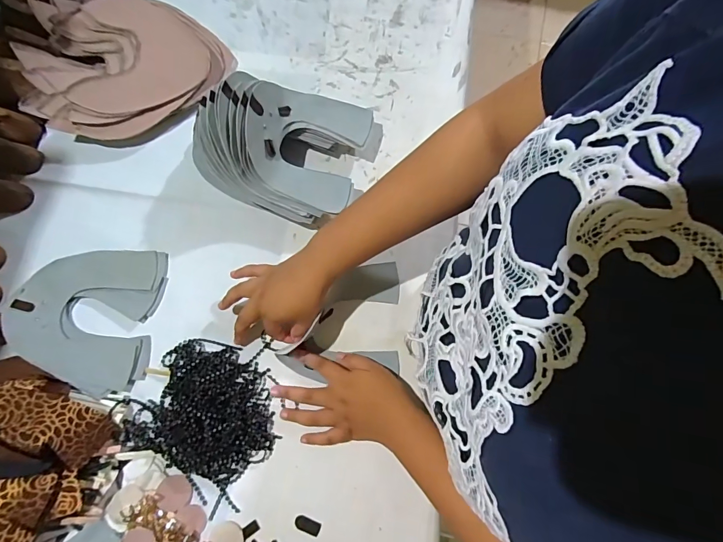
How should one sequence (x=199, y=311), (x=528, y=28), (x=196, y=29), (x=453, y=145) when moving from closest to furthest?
1. (x=453, y=145)
2. (x=199, y=311)
3. (x=196, y=29)
4. (x=528, y=28)

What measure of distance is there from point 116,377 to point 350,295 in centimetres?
29.2

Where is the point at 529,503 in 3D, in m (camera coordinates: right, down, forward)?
(0.074, 0.103, 0.170)

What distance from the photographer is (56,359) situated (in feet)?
1.478

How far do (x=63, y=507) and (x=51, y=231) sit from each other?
1.081ft

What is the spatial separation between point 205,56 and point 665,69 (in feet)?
1.801

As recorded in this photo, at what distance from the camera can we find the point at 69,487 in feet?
1.282

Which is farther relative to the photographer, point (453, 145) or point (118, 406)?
point (118, 406)

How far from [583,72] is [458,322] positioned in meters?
0.165

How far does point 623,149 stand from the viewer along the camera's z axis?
6.17 inches

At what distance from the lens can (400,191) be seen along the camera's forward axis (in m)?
0.348

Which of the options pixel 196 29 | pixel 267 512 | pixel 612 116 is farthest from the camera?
pixel 196 29

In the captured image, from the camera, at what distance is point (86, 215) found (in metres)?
0.506

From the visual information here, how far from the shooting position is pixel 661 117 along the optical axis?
15.3cm

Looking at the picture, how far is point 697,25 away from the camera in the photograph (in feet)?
0.503

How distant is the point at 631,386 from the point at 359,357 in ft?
1.054

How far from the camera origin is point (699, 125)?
0.459 ft

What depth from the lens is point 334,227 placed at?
0.380m

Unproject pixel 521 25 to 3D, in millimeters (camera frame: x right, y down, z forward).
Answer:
(611, -939, 1473)

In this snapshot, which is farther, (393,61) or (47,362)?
(393,61)

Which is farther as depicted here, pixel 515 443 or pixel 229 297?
pixel 229 297

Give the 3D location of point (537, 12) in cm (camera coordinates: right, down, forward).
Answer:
(68.7, -100.8, 150.4)

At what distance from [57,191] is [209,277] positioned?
245 millimetres
